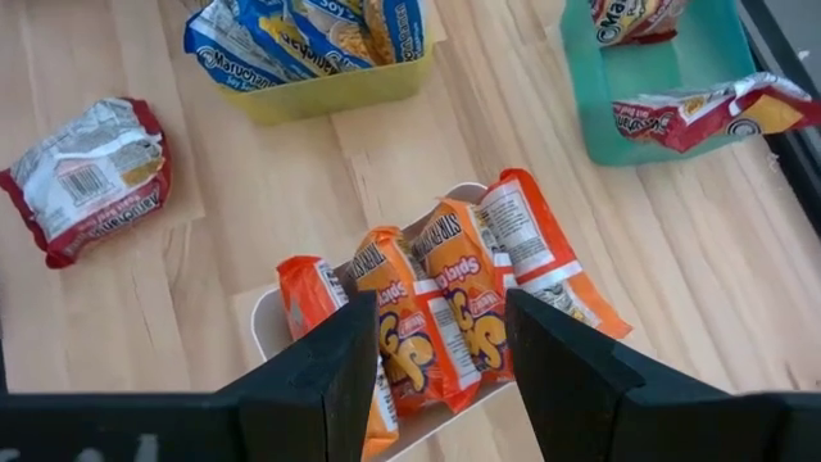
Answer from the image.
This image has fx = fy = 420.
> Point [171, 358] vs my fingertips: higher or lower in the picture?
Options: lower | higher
lower
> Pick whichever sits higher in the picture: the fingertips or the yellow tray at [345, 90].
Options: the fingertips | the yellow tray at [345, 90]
the yellow tray at [345, 90]
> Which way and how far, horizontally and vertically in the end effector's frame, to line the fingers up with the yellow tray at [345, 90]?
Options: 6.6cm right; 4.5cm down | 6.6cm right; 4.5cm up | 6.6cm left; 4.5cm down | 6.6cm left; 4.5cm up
6.6cm left; 4.5cm up
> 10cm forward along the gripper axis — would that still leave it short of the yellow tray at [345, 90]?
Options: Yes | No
Yes
